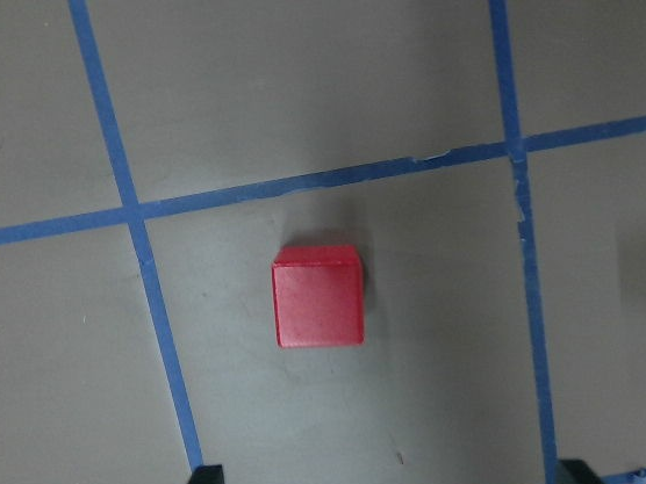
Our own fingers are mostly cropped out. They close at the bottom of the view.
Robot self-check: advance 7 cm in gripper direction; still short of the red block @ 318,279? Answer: Yes
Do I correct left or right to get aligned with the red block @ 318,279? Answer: Left, I think.
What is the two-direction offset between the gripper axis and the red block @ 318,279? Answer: Move the gripper 2.7 cm left and 4.3 cm up.
